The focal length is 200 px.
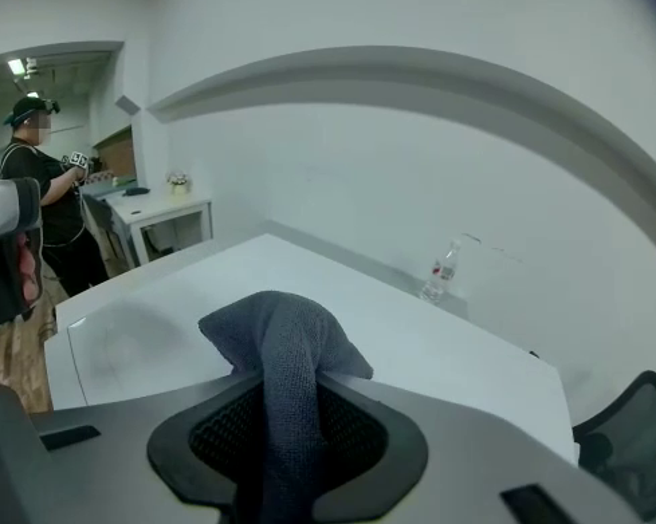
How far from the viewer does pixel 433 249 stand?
2.429ft

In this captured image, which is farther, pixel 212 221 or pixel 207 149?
pixel 212 221

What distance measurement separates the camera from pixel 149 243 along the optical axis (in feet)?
5.546

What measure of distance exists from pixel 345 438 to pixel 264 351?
56mm

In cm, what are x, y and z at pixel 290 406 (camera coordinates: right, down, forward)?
(-1.5, 6.6, 7.8)

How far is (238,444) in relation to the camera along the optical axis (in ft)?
0.201

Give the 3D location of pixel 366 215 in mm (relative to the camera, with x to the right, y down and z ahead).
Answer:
(158, -188, 816)

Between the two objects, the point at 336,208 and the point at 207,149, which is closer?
the point at 336,208

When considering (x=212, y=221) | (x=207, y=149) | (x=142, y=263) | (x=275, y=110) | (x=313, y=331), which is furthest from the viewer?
(x=212, y=221)

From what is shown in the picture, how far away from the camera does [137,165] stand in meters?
1.340

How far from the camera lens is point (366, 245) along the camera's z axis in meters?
0.865

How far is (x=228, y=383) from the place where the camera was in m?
0.076

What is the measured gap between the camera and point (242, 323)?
0.108 meters

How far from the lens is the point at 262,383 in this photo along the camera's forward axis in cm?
8.4

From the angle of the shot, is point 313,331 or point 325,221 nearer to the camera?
point 313,331

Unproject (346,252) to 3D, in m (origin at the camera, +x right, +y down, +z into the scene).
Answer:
(0.082, -0.041, 0.884)

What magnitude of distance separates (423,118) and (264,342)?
0.801 meters

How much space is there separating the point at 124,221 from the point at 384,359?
4.615ft

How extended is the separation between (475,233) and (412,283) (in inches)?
11.29

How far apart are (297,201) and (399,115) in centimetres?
55.7

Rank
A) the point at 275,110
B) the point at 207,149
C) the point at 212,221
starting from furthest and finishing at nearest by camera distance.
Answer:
the point at 212,221 > the point at 207,149 > the point at 275,110

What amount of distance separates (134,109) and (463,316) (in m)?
2.635

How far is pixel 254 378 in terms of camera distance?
8.5 centimetres
